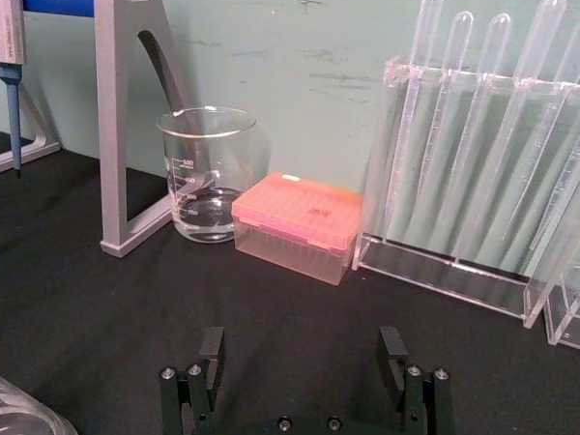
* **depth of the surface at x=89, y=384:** 24.8 cm
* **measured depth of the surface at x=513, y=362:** 27.8 cm
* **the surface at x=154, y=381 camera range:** 25.2 cm
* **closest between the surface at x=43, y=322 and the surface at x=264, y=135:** the surface at x=43, y=322
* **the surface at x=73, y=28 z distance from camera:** 46.2 cm
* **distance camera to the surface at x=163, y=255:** 36.7 cm
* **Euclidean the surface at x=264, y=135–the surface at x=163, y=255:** 16.6 cm
